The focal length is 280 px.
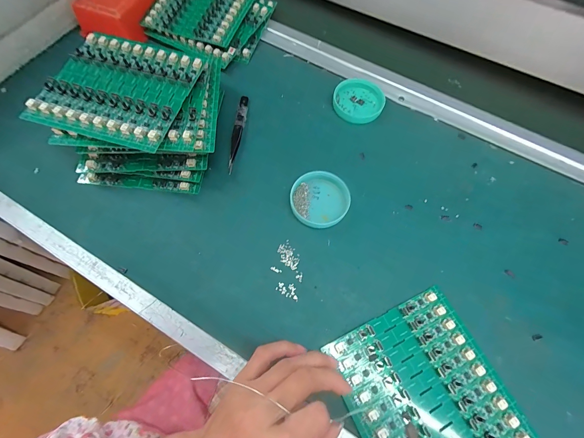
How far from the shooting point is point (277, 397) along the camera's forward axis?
19.8 cm

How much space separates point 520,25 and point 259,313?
525 millimetres

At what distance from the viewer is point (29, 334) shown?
91.1 cm

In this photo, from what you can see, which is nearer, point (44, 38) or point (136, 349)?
point (44, 38)

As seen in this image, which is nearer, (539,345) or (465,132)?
(539,345)

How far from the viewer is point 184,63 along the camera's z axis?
308mm

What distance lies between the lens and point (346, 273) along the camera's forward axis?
0.937ft

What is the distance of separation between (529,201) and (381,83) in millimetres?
241

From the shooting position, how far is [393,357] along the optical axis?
0.251 meters

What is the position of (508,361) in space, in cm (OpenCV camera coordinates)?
(20.2, 13.3, 25.8)

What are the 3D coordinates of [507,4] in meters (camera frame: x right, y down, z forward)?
(0.305, -0.304, 0.390)

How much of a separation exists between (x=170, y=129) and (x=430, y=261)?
30.2cm

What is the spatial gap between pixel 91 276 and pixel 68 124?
5.94 inches

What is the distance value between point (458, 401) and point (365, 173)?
9.45 inches

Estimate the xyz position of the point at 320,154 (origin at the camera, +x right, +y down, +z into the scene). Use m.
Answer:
(0.035, -0.079, 0.341)

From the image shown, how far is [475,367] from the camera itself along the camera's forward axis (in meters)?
0.250

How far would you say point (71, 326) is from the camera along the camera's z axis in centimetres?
94.2

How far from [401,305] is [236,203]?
20.2cm

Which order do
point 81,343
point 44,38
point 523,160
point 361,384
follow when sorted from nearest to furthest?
point 361,384
point 523,160
point 44,38
point 81,343

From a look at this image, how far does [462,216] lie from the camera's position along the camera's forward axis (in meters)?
0.315

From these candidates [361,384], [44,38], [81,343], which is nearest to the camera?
[361,384]

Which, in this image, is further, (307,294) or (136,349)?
(136,349)

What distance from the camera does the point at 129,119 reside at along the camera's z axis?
0.896ft
